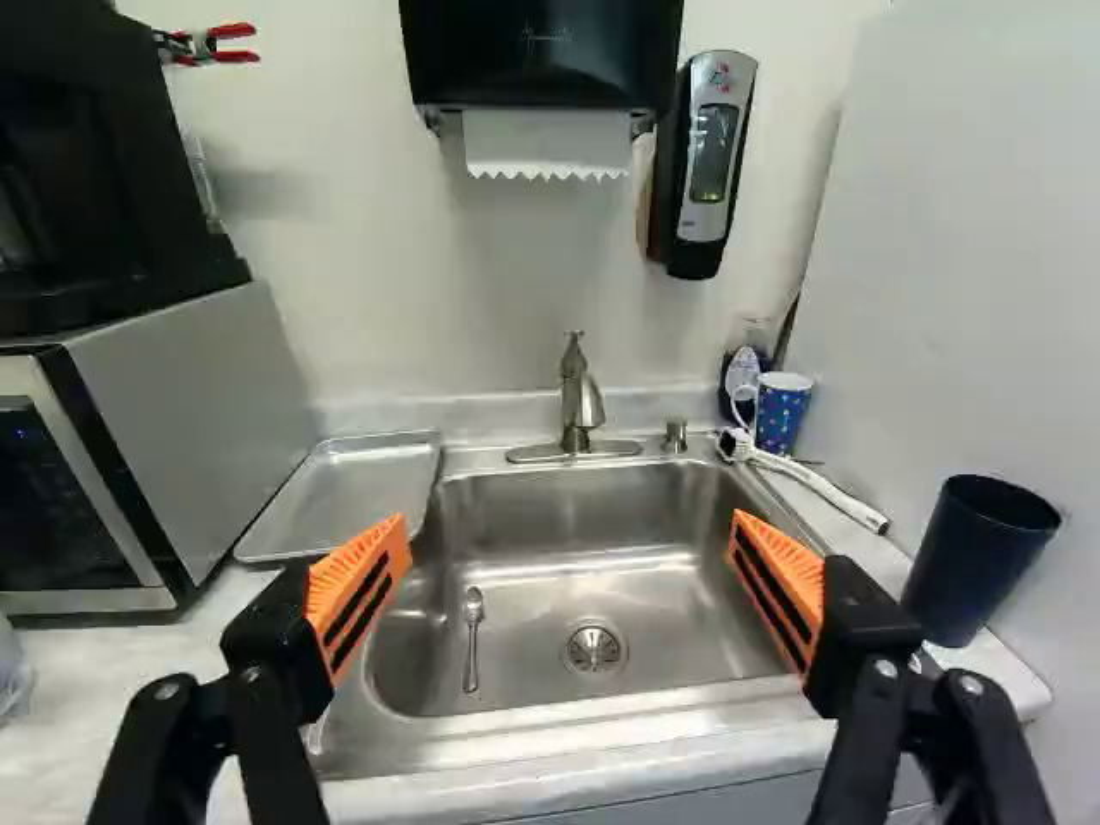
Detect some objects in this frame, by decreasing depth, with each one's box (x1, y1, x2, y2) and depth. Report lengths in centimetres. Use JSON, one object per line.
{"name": "stainless steel sink", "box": [308, 438, 818, 779], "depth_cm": 73.0}
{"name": "white dish brush", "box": [718, 428, 889, 535], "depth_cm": 72.6}
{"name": "metal tray", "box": [234, 431, 442, 564], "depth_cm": 70.3}
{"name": "blue patterned paper cup", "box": [756, 371, 813, 455], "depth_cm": 70.1}
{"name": "metal spoon", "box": [462, 586, 485, 693], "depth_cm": 69.7}
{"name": "red clamp", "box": [155, 22, 260, 67], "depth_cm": 47.0}
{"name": "black paper towel dispenser", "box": [400, 0, 682, 129], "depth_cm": 41.7}
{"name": "dark blue cup", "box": [901, 474, 1062, 648], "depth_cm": 35.9}

